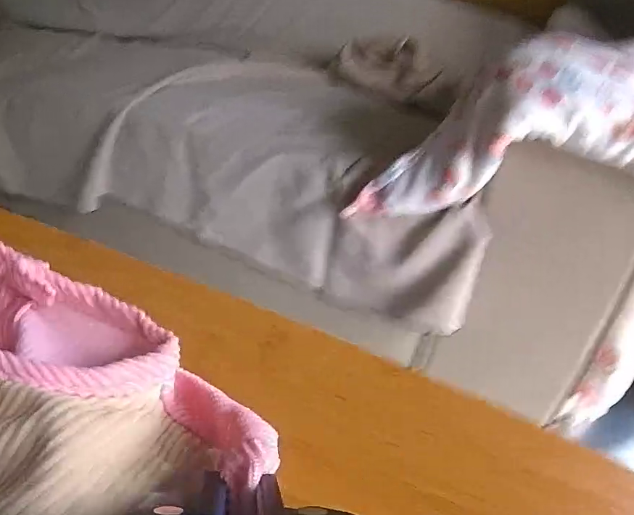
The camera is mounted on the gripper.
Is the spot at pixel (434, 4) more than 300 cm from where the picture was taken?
No.

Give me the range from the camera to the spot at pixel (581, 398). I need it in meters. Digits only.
0.702

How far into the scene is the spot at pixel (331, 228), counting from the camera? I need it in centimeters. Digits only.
76.8

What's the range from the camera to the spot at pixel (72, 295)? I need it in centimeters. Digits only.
16.5

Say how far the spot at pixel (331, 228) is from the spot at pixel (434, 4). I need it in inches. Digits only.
30.5

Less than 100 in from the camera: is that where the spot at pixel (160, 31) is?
Yes.

